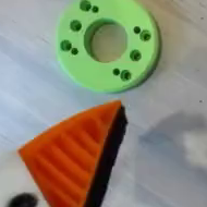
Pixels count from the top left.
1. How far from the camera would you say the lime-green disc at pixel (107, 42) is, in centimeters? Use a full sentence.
From where the picture was taken, the lime-green disc at pixel (107, 42) is about 37 cm away.
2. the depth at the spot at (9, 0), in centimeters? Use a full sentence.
The camera is separated from the spot at (9, 0) by 39 cm.
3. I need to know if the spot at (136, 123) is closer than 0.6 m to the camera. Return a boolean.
true
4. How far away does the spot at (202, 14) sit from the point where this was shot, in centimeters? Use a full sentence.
Measured from the camera, the spot at (202, 14) is 35 cm away.
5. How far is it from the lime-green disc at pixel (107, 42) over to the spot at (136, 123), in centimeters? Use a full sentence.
The direct distance between the lime-green disc at pixel (107, 42) and the spot at (136, 123) works out to 8 cm.
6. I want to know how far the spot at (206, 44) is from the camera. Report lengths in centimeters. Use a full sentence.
The spot at (206, 44) is at a depth of 35 cm.
